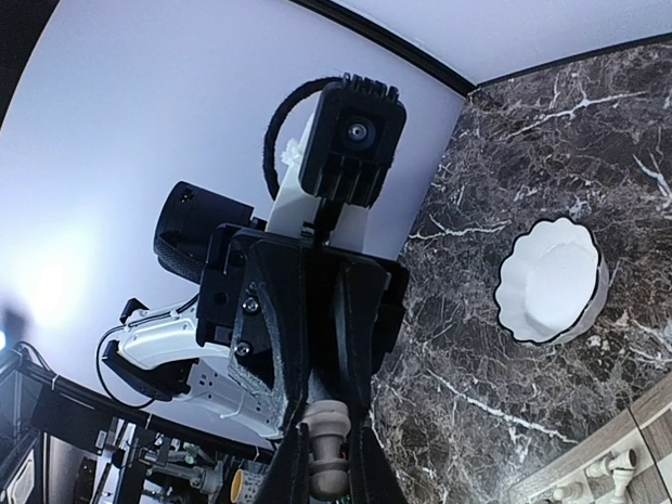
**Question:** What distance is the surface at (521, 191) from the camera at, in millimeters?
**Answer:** approximately 478 mm

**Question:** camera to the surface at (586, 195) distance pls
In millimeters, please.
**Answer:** approximately 362 mm

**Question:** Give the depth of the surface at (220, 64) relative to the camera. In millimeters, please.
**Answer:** approximately 660 mm

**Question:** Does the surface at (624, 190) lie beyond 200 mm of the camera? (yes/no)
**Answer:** yes

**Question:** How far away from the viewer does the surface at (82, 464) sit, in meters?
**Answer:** approximately 3.388 m

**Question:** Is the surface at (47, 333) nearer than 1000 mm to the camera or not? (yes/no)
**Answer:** yes

